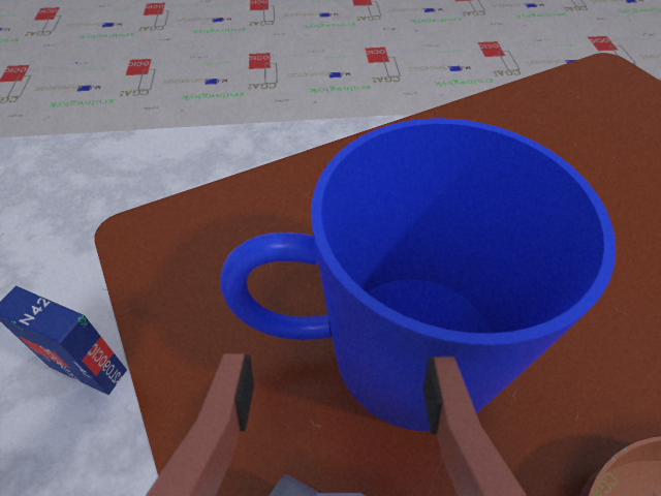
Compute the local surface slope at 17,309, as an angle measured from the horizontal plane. Roughly 0 deg.
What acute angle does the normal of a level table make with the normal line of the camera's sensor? Roughly 38 deg.
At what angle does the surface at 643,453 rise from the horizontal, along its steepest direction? Roughly 81 deg.
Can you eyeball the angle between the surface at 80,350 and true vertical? Roughly 0 deg.
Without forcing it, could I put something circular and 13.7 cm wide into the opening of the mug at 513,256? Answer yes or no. No.
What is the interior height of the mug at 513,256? Roughly 9.2 cm.
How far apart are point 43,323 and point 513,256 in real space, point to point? Roughly 18.8 cm.
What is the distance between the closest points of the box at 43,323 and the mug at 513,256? Roughly 5.3 cm.
